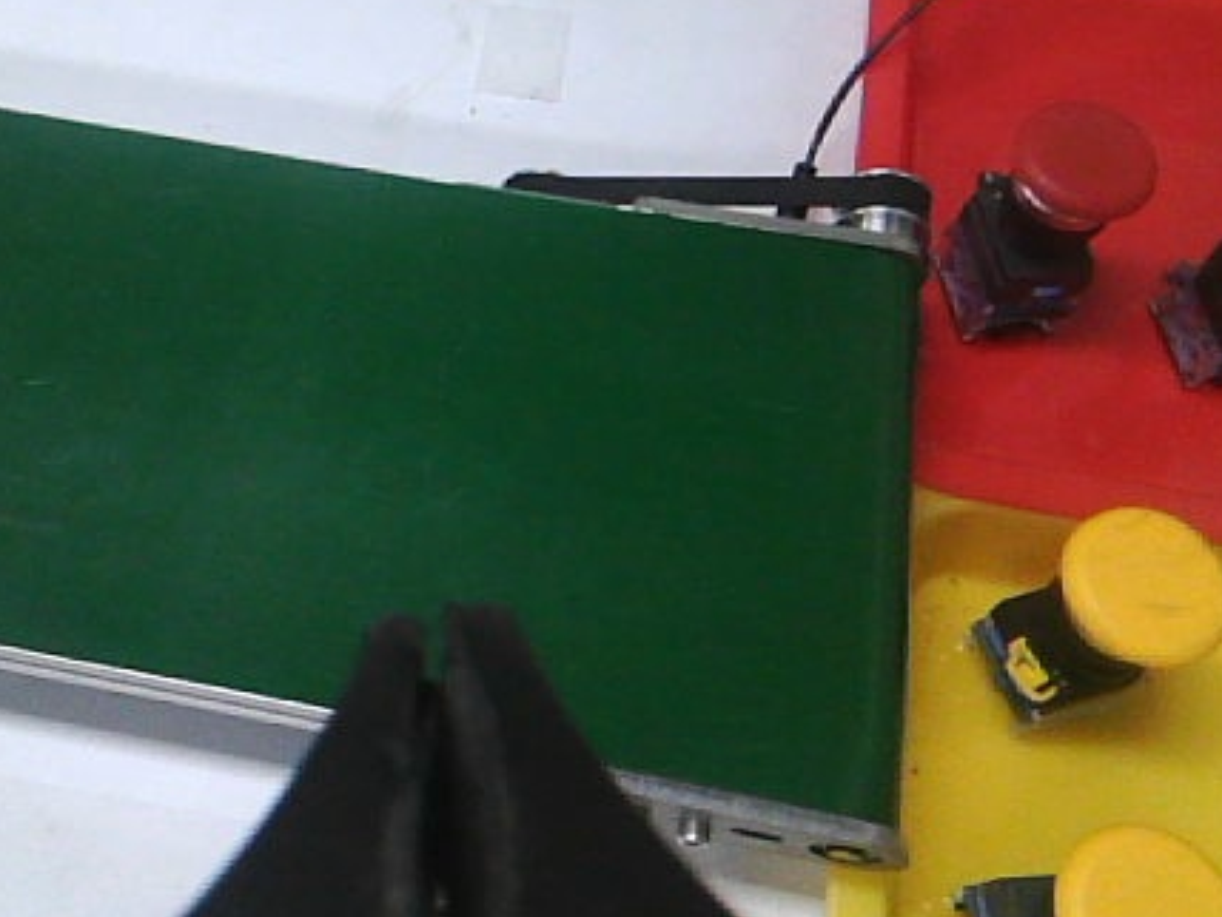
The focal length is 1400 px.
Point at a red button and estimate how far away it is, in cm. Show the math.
Location: (1086, 172)
Edge pixels: (1015, 166), (1155, 166)
Apparent size = 1155 - 1015 = 140 px
Physical size ≈ 3.5 cm
Depth = focal length · physical size / apparent size = 1400 · 3.5 / 140 = 35.0 cm
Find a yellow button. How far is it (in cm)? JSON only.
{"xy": [1143, 912], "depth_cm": 28.5}
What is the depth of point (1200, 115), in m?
0.474
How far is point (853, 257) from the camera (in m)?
0.368
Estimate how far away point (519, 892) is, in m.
0.074
